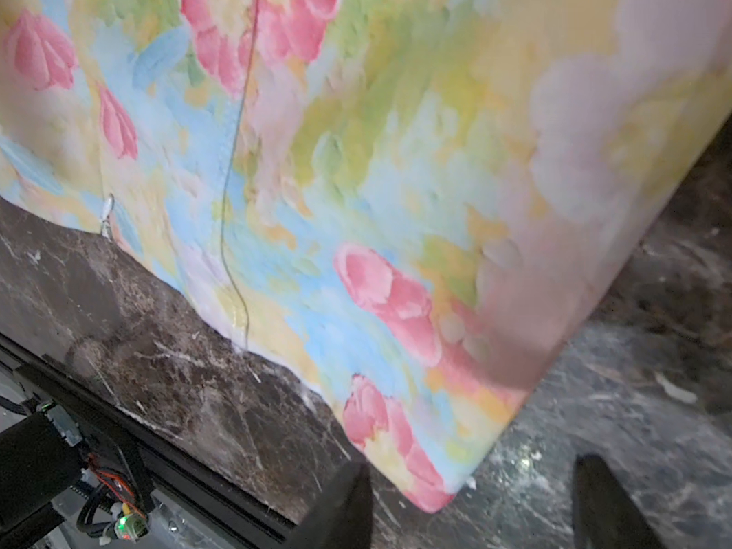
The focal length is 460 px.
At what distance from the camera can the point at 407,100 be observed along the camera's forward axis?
0.288ft

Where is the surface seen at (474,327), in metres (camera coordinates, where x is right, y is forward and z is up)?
(0.025, 0.105, -0.011)

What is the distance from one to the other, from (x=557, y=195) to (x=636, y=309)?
39mm

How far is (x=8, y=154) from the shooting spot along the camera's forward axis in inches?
8.77

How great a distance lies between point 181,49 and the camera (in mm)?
147

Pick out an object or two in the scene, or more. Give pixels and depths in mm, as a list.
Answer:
- black rail [172,453]: 355 mm

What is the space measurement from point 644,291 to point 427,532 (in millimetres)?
138

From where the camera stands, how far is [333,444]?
0.686 feet

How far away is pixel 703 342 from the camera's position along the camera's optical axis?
0.281 ft

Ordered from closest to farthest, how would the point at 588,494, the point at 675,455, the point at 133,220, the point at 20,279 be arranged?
the point at 588,494, the point at 675,455, the point at 133,220, the point at 20,279

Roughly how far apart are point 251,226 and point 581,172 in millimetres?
99

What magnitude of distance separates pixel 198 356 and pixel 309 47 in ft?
0.608

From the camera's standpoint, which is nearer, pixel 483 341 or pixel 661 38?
pixel 661 38

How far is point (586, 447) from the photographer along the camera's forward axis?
0.119 meters

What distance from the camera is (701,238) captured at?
0.255 feet

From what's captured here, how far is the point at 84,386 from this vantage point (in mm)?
433

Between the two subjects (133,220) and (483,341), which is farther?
(133,220)

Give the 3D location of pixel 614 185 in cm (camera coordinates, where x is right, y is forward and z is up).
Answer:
(4.0, 6.6, 1.3)
